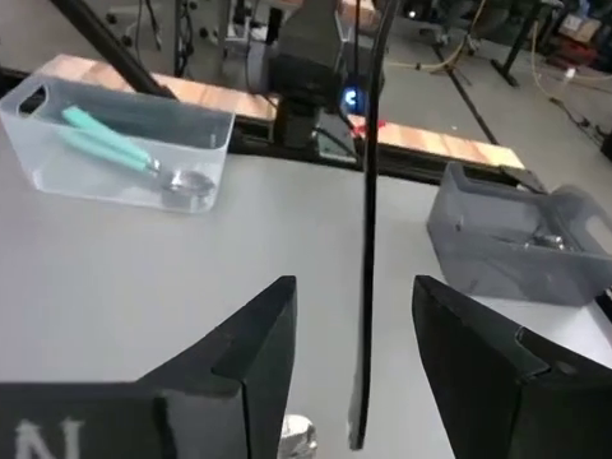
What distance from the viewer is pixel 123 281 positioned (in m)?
0.354

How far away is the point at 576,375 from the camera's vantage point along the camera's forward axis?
0.193 feet

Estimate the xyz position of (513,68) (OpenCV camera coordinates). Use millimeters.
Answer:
(2198, -1710, 4224)

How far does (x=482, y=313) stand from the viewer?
0.082 metres

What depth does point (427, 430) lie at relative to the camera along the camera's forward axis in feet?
1.008

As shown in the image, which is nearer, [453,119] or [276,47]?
[276,47]

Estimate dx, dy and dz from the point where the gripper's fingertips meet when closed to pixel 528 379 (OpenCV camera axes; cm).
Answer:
(1.7, 0.5, -5.0)

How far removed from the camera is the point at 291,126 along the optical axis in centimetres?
52.6

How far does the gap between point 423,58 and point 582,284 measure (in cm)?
389.4

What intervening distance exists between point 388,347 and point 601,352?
9.16 inches

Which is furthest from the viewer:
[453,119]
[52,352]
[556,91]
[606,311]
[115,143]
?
[556,91]

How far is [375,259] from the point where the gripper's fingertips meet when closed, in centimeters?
33.4

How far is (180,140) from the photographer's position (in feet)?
1.691

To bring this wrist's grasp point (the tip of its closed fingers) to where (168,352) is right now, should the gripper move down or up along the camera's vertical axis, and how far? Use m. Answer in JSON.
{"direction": "down", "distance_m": 0.075}

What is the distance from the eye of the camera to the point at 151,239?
39.7 centimetres

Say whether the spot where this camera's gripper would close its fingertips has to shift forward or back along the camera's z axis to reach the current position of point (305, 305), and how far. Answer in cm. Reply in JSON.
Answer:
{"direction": "forward", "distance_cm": 26.4}

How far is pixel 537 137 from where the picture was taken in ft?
10.040

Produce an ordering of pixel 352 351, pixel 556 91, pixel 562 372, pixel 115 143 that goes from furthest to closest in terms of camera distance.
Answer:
pixel 556 91, pixel 115 143, pixel 352 351, pixel 562 372

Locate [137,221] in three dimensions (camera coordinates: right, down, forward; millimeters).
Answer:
(-165, -8, 410)

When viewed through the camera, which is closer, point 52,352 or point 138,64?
point 52,352

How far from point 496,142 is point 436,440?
9.533 ft

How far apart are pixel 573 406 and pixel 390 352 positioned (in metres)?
0.317

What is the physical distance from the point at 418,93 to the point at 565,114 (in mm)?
1568

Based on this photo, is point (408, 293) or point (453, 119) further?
point (453, 119)

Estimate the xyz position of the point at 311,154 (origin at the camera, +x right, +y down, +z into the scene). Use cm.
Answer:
(0.8, -9.9, 54.6)

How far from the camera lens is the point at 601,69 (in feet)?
14.629
